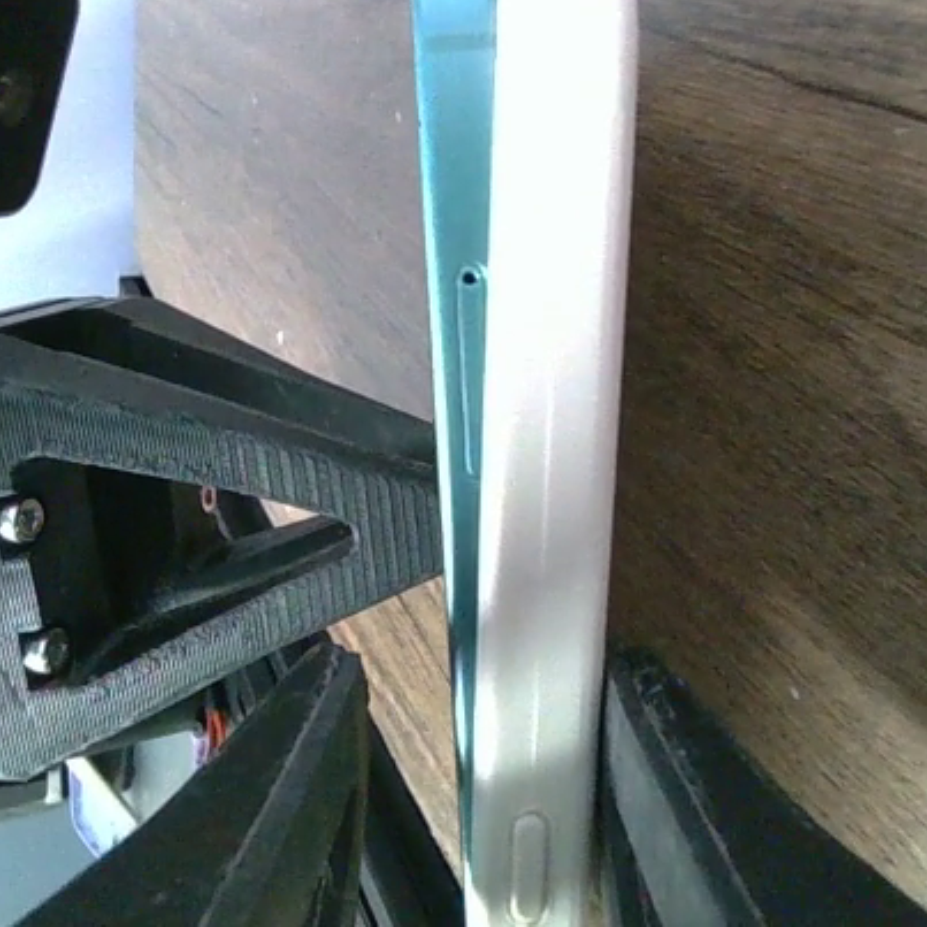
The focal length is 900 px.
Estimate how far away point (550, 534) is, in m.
0.075
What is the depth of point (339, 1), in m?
0.225
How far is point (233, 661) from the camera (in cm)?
13.6
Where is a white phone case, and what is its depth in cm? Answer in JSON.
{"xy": [564, 1], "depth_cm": 6.9}
